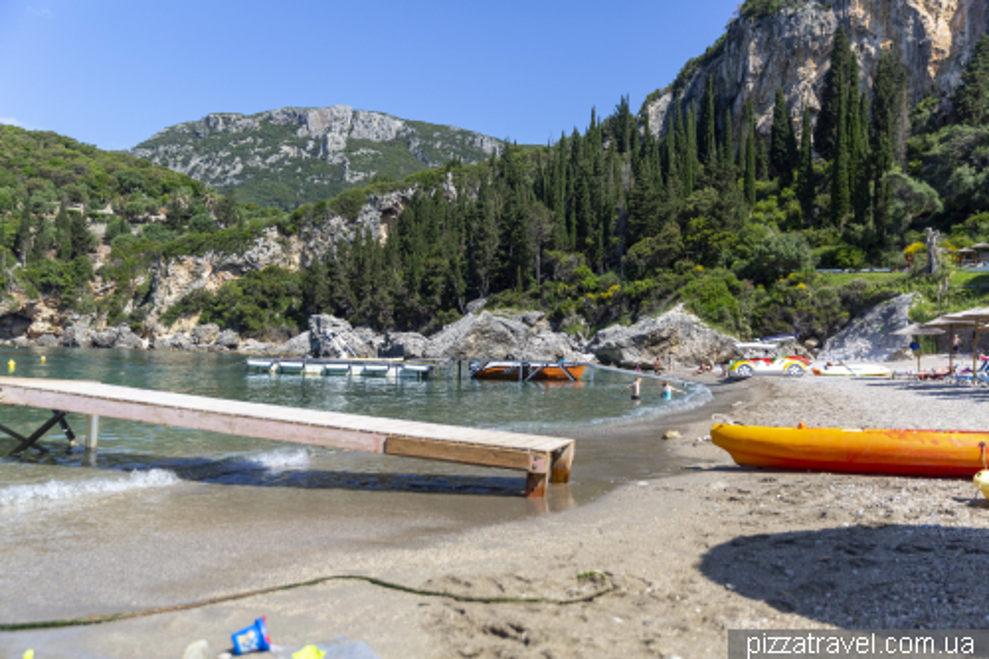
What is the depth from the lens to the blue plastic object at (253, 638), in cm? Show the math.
Edge pixels: (231, 638), (268, 633)
True size parallel to the image plane ≈ 23.4 cm
Size in the image = √((268 − 231)² + (638 − 633)²) = 37 px
Focal length ≈ 580 px
Distance from the camera = focal length × true size / size in the image = 580 × 23.4 / 37 = 366.8 cm
